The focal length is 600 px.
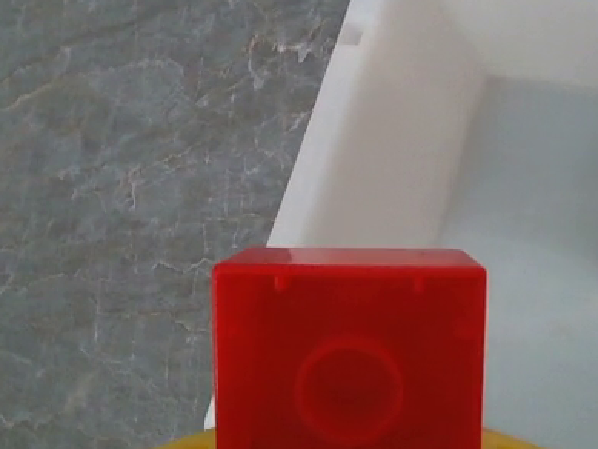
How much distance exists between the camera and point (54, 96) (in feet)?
1.205

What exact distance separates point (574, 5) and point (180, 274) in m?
0.195

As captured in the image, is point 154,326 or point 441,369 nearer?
point 441,369

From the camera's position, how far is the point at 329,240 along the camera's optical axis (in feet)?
0.504

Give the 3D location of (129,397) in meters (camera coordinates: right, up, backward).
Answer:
(-0.075, -0.077, -0.276)

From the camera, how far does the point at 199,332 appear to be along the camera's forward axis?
0.262 metres

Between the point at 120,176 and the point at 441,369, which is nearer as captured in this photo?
the point at 441,369

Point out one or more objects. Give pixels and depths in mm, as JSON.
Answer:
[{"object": "red lego", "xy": [351, 400], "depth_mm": 68}]

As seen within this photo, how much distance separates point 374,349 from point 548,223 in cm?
14.0

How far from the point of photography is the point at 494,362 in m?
0.187

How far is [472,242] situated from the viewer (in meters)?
0.200

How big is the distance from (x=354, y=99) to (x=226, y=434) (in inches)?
3.92

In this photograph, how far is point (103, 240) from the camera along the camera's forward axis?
31.1cm

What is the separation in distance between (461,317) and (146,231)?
0.246m

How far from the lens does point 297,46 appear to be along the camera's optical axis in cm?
27.0

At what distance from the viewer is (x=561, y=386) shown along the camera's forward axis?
0.572 feet

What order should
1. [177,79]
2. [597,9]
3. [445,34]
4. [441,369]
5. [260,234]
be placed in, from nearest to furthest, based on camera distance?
[441,369], [597,9], [445,34], [260,234], [177,79]

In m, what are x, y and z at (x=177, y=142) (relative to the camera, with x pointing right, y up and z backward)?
(-0.058, 0.040, -0.298)
